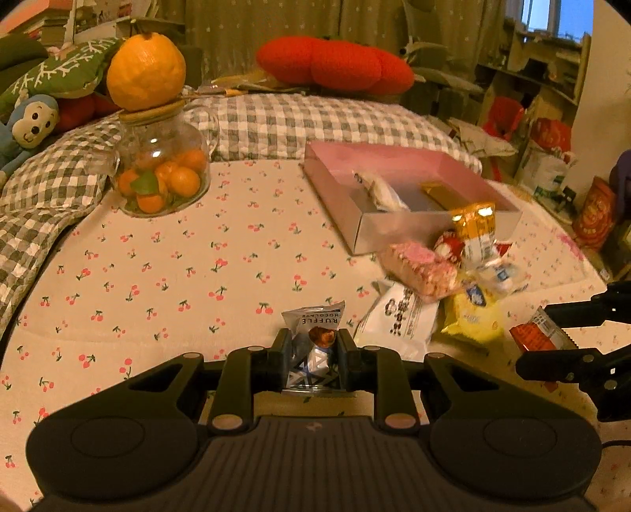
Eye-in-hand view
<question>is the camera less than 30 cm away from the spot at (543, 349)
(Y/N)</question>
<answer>Y</answer>
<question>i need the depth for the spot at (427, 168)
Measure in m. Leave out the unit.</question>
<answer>0.475</answer>
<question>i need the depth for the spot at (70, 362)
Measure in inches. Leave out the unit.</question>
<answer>6.6</answer>
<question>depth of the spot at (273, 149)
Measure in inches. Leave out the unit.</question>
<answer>17.2</answer>
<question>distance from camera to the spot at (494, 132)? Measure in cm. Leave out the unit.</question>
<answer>128.8</answer>
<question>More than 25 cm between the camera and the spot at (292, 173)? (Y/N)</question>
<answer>Y</answer>
